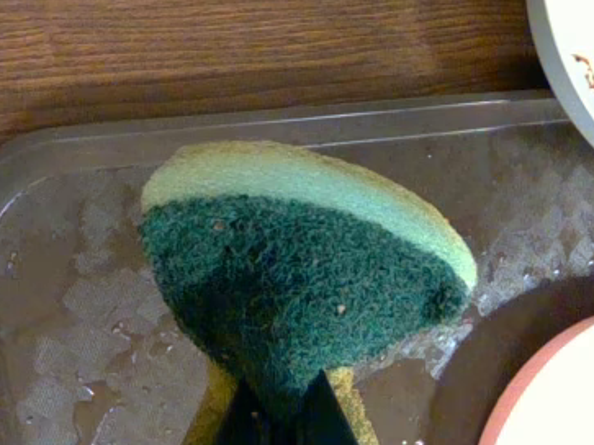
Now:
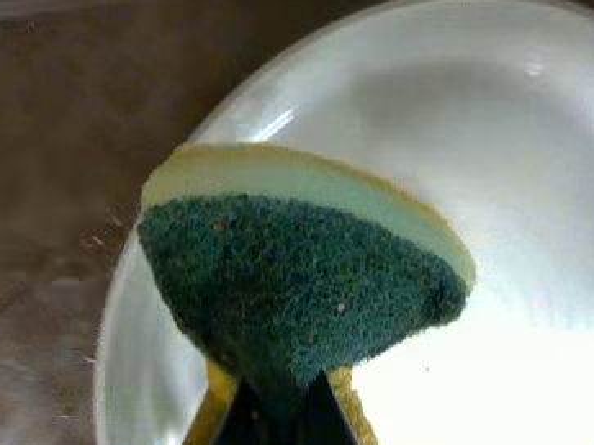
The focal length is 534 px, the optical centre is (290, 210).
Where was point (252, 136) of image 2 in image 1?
hidden
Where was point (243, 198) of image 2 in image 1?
moved
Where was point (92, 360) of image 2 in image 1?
hidden
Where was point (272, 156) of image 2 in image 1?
moved
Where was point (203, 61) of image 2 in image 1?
hidden
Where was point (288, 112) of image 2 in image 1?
hidden
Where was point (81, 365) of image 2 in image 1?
hidden
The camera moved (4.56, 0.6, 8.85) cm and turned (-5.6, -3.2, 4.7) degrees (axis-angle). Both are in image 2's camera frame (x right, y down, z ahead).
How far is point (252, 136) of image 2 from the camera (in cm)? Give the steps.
Match in image 1: hidden, so can't triangulate
Estimated depth ≈ 13.6 cm
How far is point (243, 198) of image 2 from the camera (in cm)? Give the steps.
Match in image 1: it moved, so can't triangulate
Estimated depth ≈ 8.1 cm
